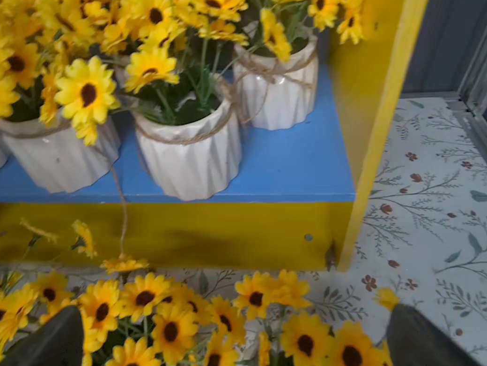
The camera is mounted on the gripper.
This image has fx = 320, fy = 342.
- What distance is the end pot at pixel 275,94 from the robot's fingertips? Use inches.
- 10 in
